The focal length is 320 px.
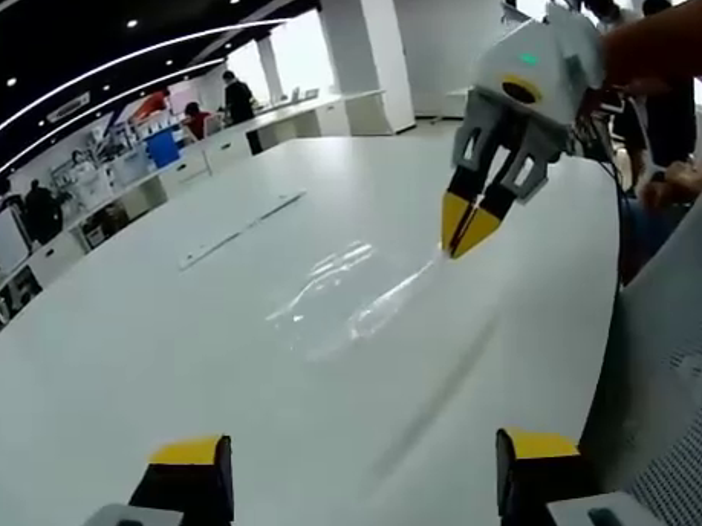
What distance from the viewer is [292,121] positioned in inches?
130.48

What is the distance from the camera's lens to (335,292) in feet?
1.205

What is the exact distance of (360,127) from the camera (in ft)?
13.069

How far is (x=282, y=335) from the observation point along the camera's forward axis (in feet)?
1.067

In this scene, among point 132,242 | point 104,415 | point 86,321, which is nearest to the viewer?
point 104,415

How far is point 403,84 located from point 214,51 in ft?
14.782

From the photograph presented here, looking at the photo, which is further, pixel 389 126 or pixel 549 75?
pixel 389 126

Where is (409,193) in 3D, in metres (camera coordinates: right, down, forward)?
(0.102, -0.124, 0.560)

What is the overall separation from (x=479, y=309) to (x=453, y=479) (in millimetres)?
170

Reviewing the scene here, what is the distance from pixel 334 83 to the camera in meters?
4.739

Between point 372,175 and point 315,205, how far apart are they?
0.163 metres

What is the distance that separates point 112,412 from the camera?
0.266 meters

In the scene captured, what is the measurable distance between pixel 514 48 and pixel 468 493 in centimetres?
27.4

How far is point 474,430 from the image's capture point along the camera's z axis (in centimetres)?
19.7

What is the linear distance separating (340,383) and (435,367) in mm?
81

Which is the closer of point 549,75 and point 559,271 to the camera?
point 549,75

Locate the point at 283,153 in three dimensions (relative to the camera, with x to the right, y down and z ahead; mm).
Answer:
(-242, -395, 1101)

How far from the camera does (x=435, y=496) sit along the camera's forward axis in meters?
0.163

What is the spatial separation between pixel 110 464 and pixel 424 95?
5.501 metres

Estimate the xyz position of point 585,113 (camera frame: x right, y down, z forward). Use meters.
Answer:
(0.176, -0.119, 0.179)

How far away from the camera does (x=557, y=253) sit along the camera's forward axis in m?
0.339

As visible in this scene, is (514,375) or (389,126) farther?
(389,126)

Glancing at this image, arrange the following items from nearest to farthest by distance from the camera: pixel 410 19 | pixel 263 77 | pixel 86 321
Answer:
pixel 86 321
pixel 410 19
pixel 263 77
